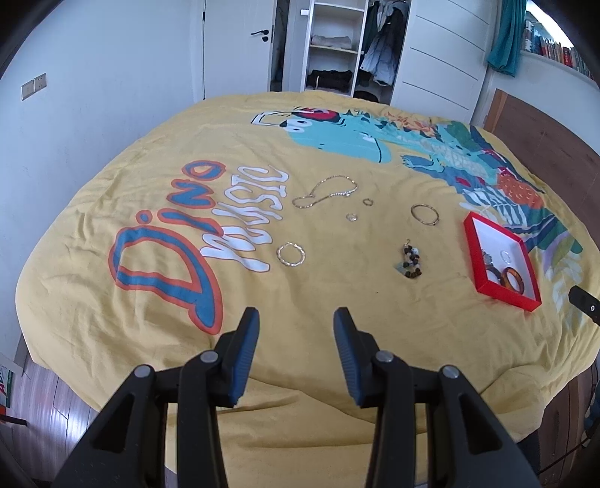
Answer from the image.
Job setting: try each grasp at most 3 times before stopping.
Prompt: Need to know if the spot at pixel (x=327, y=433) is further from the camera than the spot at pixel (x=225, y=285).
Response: No.

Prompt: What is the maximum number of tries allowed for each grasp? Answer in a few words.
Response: 3 tries

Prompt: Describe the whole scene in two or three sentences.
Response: A bed with a yellow cover printed with cartoon dinosaurs and lettering fills most of the view, and several pieces of jewelry are laid out on it next to a red-edged box. Behind the bed are a white door and an open wardrobe with clothes inside. Two dark gripper fingers reach in from the bottom of the photo.

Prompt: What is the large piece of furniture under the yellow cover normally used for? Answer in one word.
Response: Sleeping

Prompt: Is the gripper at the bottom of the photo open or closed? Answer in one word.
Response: Open

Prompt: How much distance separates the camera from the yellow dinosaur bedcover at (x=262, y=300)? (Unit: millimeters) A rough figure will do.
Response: 276 millimetres.

